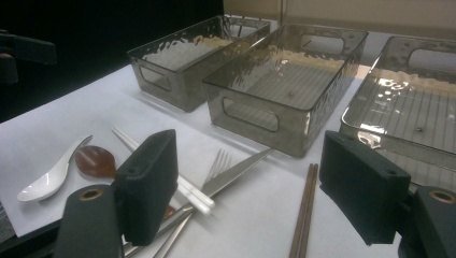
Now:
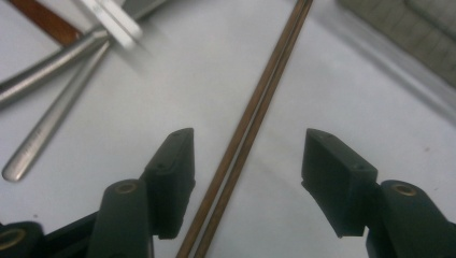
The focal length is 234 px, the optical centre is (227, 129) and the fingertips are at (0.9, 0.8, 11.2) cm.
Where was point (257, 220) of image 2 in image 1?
out of view
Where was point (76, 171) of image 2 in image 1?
out of view
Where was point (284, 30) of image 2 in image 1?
[304, 194]
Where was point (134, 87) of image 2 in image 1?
[207, 242]
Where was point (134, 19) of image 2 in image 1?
[209, 197]
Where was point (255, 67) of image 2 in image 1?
[290, 220]
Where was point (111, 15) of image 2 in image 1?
[196, 196]
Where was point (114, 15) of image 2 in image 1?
[197, 196]
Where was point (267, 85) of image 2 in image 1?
[301, 231]
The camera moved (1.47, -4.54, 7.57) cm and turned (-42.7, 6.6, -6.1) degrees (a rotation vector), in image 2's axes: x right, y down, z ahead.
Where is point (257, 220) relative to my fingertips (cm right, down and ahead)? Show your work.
In image 1: out of view, so can't triangulate
Depth by eye: about 15.3 cm
Right of the camera = (x - centre x) * depth / focal length = (257 - 227) * 15.3 / 234 = 2.0 cm
Down from the camera = (y - centre y) * depth / focal length = (220 - 129) * 15.3 / 234 = 6.0 cm
From the fingertips = (right, down, depth) - fingertips = (2.0, 6.0, 15.3) - (0.9, 0.8, 11.2) = (1.1, 5.2, 4.1) cm
Is that point where the fingertips would close? no
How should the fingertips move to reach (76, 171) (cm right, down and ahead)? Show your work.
In image 1: out of view, so can't triangulate
Depth by eye: about 15.3 cm
Right of the camera = (x - centre x) * depth / focal length = (76 - 227) * 15.3 / 234 = -9.9 cm
Down from the camera = (y - centre y) * depth / focal length = (171 - 129) * 15.3 / 234 = 2.7 cm
From the fingertips = (right, down, depth) - fingertips = (-9.9, 2.7, 15.3) - (0.9, 0.8, 11.2) = (-10.8, 1.9, 4.1) cm
Is that point where the fingertips would close? no
